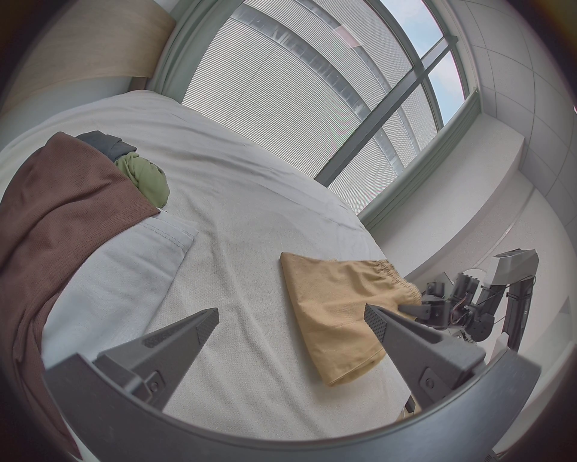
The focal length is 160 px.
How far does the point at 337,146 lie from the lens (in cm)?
133.7

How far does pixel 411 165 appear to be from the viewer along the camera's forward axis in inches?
56.26

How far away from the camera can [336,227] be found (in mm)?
752

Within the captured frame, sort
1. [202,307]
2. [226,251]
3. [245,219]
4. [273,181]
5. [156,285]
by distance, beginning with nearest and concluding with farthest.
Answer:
1. [156,285]
2. [202,307]
3. [226,251]
4. [245,219]
5. [273,181]

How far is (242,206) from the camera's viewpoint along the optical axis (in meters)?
0.380

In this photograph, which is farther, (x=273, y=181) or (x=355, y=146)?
(x=355, y=146)

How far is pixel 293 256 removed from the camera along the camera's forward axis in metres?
0.336

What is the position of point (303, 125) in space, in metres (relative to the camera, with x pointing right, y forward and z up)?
(0.123, 1.118, 0.864)

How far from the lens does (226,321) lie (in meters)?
0.185

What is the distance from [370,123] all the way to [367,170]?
1.565 feet

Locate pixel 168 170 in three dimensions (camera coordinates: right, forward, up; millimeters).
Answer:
(-275, 288, 140)

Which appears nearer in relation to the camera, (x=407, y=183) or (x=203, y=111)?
(x=203, y=111)

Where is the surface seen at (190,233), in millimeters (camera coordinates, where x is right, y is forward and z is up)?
(-155, 221, -3)

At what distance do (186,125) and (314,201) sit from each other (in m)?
0.707

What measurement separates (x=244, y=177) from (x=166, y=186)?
29.3 cm

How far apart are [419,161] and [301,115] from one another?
1442 mm

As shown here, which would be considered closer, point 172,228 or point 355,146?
point 172,228

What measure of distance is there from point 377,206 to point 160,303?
2.036 m

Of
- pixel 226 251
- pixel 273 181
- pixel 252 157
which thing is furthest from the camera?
pixel 252 157

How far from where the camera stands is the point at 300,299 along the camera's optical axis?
263mm

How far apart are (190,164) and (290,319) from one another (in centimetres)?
43.6

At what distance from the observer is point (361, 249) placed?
769mm

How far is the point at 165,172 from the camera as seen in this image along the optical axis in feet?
0.913
